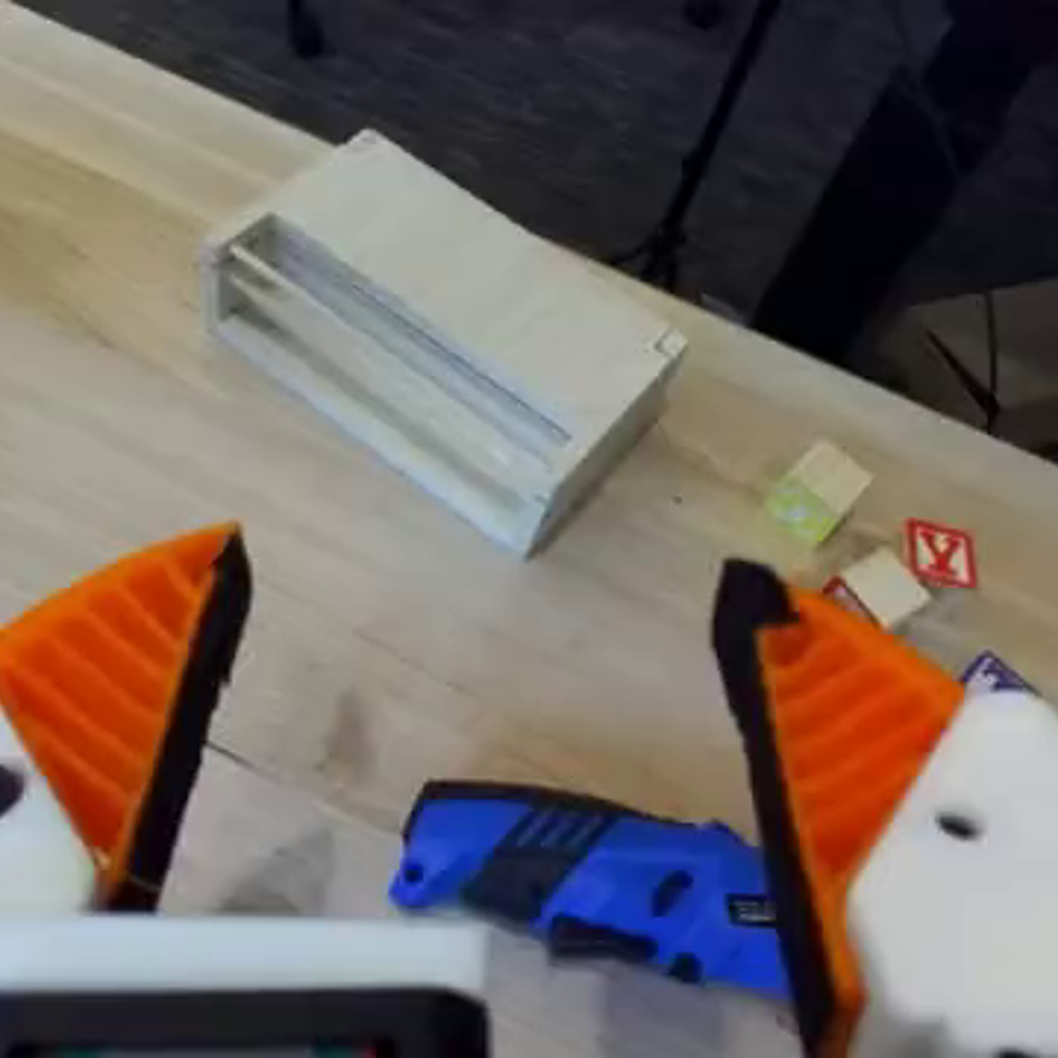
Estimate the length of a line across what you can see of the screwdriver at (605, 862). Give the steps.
Physical size ≈ 5.3 cm
Edges: (586, 960), (617, 805)
Apparent size = sqrt((617 - 586)^2 + (960 - 805)^2) = 158 px
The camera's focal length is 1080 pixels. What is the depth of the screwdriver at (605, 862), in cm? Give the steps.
Depth = focal length * physical size / apparent size = 1080 * 5.3 / 158 = 36.2 cm
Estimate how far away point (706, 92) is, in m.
2.190
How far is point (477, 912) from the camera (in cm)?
37.2
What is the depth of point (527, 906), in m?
0.348
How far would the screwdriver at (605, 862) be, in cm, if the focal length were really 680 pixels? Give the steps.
Depth = focal length * physical size / apparent size = 680 * 5.3 / 158 = 22.8 cm
